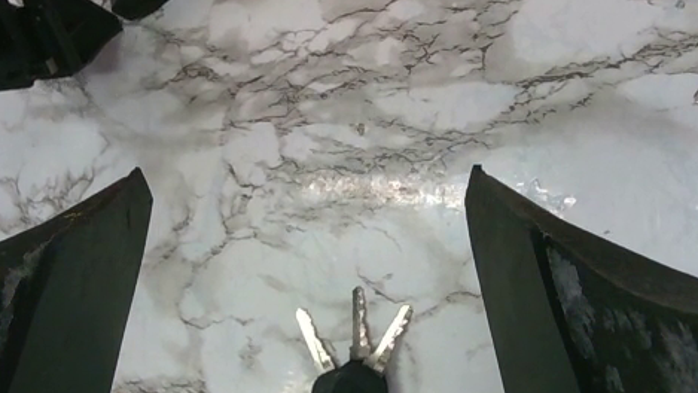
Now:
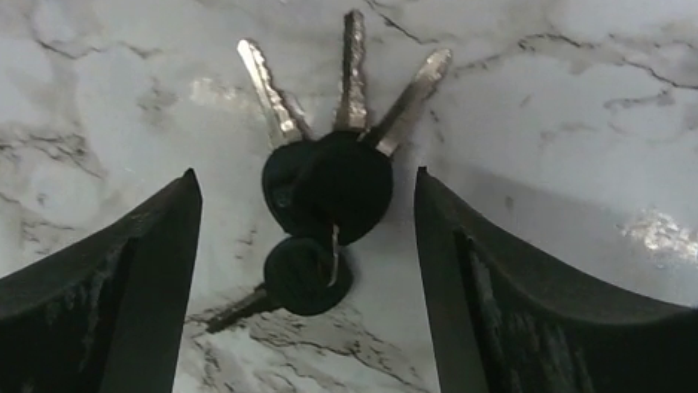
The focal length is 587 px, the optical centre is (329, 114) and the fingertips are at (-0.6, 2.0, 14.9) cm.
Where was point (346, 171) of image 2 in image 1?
[356, 384]
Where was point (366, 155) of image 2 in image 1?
[368, 373]
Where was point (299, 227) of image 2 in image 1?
out of view
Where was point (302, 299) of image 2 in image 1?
out of view
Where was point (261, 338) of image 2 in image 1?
out of view
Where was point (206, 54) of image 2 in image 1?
[279, 319]
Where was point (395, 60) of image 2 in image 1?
[382, 314]
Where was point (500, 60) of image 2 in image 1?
[438, 309]
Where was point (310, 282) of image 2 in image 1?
out of view
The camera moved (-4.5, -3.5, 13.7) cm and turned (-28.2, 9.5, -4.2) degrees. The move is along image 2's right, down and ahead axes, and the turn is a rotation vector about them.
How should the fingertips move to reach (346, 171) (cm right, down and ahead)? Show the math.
In image 1: (356, 384)
Lens distortion: small
With the camera's turn undone = (356, 384) rotated by (28.2, -9.5, 4.2) degrees = (250, 76)
Disparity in x = 250 - 346 = -96 px
Pixels from centre = 250 - 329 = -79 px
Depth = (focal length * move right - pixels from centre * move ahead) / disparity = (587 * (-4.5) - (-79) * 13.7) / (-96) = (-2641.5 - (-1082.3)) / (-96) = -1559.2 / (-96) = 16.2 cm
Right of the camera = (x - centre x) * depth / focal length = (346 - 329) * 16.2 / 587 = 0.5 cm
Down from the camera = (y - centre y) * depth / focal length = (171 - 114) * 16.2 / 587 = 1.6 cm
Offset = (right, down, depth) - fingertips = (0.5, 1.6, 16.2) - (-0.6, 2.0, 14.9) = (1.1, -0.4, 1.3) cm
Would closing now pinch that exact spot? maybe
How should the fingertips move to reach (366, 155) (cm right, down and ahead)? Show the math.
In image 1: (368, 373)
Lens distortion: small
With the camera's turn undone = (368, 373) rotated by (28.2, -9.5, 4.2) degrees = (262, 67)
Disparity in x = 262 - 366 = -104 px
Pixels from centre = 262 - 329 = -67 px
Depth = (focal length * move right - pixels from centre * move ahead) / disparity = (587 * (-4.5) - (-67) * 13.7) / (-104) = (-2641.5 - (-917.9)) / (-104) = -1723.6 / (-104) = 16.6 cm
Right of the camera = (x - centre x) * depth / focal length = (366 - 329) * 16.6 / 587 = 1.0 cm
Down from the camera = (y - centre y) * depth / focal length = (155 - 114) * 16.6 / 587 = 1.2 cm
Offset = (right, down, depth) - fingertips = (1.0, 1.2, 16.6) - (-0.6, 2.0, 14.9) = (1.6, -0.8, 1.7) cm
Would closing now pinch that exact spot? no
